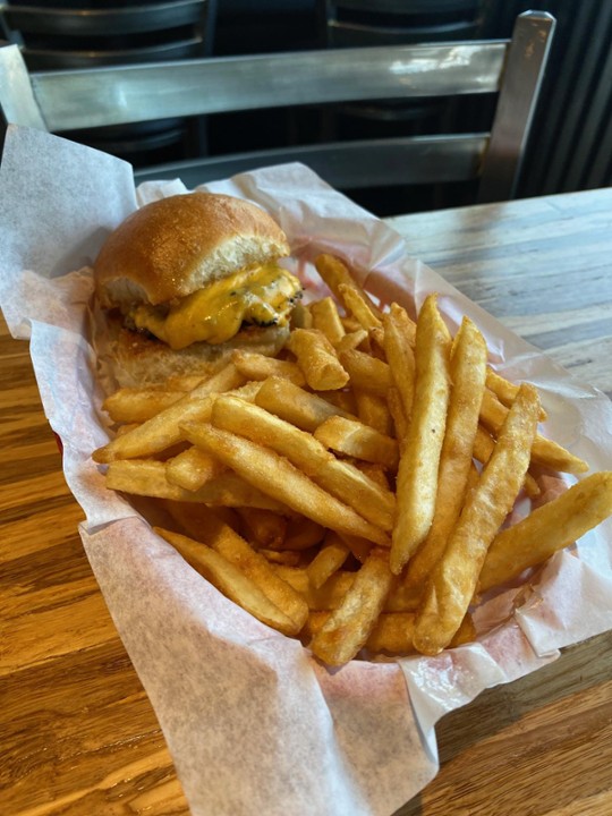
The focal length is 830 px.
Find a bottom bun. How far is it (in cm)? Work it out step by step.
Pixel: (168, 363)
Edge pixels: (98, 358), (283, 342)
Apparent span = sqrt((283 - 98)^2 + (358 - 342)^2) = 186 px
Actual span: about 7.4 cm
Depth = focal length * actual span / apparent span = 830 * 7.4 / 186 = 33.0 cm
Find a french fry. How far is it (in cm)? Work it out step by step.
Pixel: (423, 436)
Edge pixels: (398, 572), (434, 296)
Apparent span = sqrt((434 - 398)^2 + (572 - 296)^2) = 278 px
Actual span: about 8.3 cm
Depth = focal length * actual span / apparent span = 830 * 8.3 / 278 = 24.8 cm
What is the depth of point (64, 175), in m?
0.343
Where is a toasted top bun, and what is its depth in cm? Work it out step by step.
Pixel: (183, 247)
Edge pixels: (94, 277), (273, 220)
Apparent span = sqrt((273 - 94)^2 + (277 - 220)^2) = 188 px
Actual span: about 7.5 cm
Depth = focal length * actual span / apparent span = 830 * 7.5 / 188 = 33.1 cm
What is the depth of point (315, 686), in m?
0.222
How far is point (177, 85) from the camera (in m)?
0.409
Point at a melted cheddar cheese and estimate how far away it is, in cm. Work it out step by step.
Pixel: (224, 307)
Edge pixels: (138, 328), (299, 285)
Apparent span = sqrt((299 - 138)^2 + (328 - 285)^2) = 167 px
Actual span: about 6.5 cm
Depth = focal length * actual span / apparent span = 830 * 6.5 / 167 = 32.3 cm
